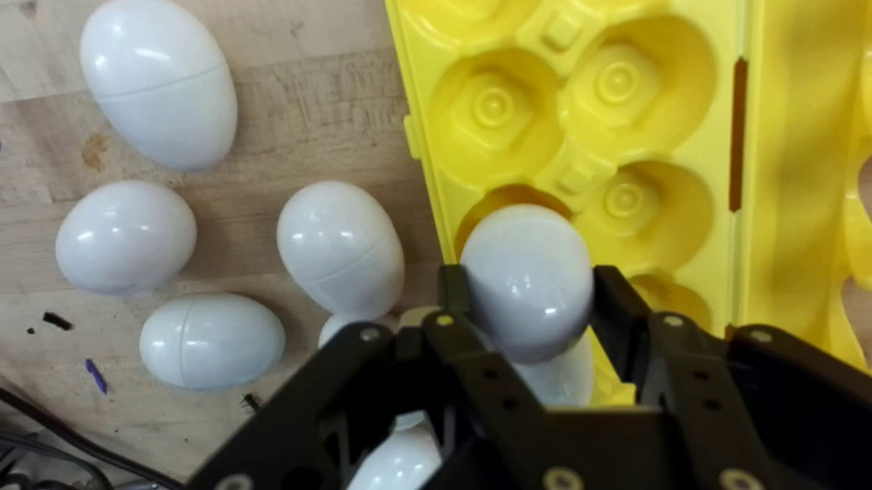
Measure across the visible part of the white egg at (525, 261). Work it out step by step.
Real size ≈ 5.1 cm
Edges: (509, 206), (553, 357)
Size in the image = √((553 - 509)² + (357 - 206)²) = 157 px
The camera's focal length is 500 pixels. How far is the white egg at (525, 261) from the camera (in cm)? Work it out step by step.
Distance from the camera = focal length · real size / size in the image = 500 · 5.1 / 157 = 16.2 cm
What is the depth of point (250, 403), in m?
0.280
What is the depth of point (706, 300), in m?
0.193
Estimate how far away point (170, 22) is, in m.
0.167
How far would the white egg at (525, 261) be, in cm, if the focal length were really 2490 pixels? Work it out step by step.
Distance from the camera = focal length · real size / size in the image = 2490 · 5.1 / 157 = 80.9 cm
